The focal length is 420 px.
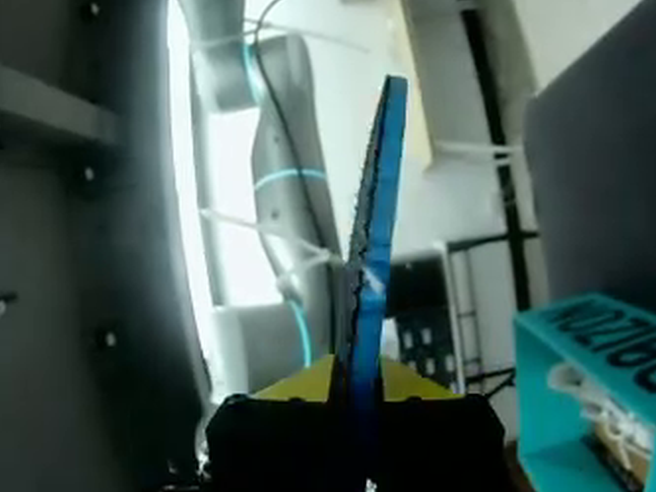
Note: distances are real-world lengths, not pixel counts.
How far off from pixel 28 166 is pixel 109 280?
46.50 inches

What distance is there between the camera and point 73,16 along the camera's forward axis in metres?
2.589

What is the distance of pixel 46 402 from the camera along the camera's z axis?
2079 millimetres

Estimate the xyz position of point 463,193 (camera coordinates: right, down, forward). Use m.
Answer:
(1.036, -0.388, 3.045)

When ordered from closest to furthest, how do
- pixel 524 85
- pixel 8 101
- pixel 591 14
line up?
pixel 591 14, pixel 8 101, pixel 524 85

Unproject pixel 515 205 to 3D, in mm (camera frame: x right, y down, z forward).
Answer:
(1461, -294, 3017)

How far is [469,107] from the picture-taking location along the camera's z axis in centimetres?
306.9

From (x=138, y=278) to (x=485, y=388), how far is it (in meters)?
2.964

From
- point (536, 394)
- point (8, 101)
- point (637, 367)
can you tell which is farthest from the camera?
point (8, 101)

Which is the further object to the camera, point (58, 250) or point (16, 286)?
point (58, 250)

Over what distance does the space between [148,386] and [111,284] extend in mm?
918

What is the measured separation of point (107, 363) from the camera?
283.4cm

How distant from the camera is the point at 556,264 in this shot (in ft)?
2.457

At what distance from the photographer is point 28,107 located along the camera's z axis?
186.3 cm

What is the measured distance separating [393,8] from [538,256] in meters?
2.142

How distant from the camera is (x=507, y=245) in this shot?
3046 mm

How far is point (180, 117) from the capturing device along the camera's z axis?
292.9 cm

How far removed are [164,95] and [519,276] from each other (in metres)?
3.070

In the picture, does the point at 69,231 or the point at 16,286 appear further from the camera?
the point at 69,231

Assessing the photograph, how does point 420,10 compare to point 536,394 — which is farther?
point 420,10

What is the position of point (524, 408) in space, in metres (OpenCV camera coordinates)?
(0.323, 0.283, 0.609)

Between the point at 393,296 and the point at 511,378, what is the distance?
1.290 m

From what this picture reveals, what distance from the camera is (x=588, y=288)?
0.613 meters
